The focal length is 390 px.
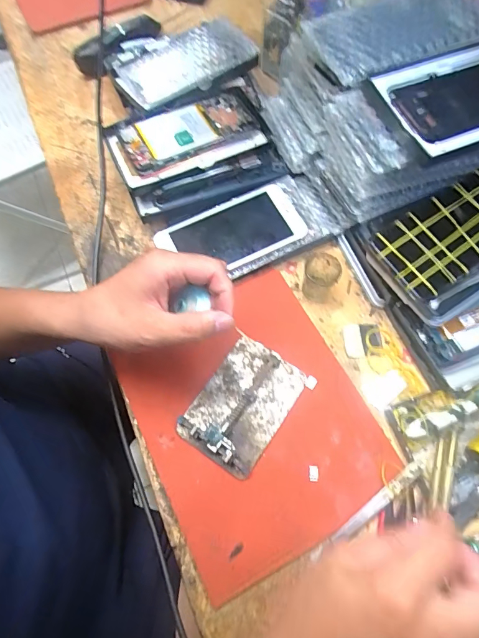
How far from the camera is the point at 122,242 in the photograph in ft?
1.47

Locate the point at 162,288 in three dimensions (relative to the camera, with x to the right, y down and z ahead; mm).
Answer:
(-58, -23, 289)

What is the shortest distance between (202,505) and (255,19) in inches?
27.84

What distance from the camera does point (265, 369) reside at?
15.23 inches

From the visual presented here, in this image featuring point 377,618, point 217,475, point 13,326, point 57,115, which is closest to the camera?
point 377,618

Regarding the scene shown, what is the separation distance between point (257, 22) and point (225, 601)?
30.33 inches

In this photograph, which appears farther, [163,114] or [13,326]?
[163,114]

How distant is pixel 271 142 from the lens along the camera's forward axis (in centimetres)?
45.4

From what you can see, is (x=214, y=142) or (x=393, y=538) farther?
(x=214, y=142)

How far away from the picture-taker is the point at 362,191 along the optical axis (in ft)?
1.23

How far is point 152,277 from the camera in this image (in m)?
0.29

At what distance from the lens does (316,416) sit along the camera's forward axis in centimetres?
37.2

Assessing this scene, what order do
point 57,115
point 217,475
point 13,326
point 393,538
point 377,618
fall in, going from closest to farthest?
point 377,618 < point 393,538 < point 13,326 < point 217,475 < point 57,115

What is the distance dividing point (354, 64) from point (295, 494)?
1.259ft

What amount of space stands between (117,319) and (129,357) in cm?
8.8

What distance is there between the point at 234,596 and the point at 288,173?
1.417 feet

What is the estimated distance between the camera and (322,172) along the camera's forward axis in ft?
1.41

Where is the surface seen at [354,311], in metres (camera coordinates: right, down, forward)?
(0.125, -0.008, 0.421)

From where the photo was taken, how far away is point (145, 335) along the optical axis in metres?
0.28

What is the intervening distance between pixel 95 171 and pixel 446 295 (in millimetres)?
427

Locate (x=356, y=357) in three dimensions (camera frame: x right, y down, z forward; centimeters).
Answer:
(12.1, 4.0, 40.2)

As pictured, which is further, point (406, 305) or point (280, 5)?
point (280, 5)

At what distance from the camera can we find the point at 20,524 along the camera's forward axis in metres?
0.29
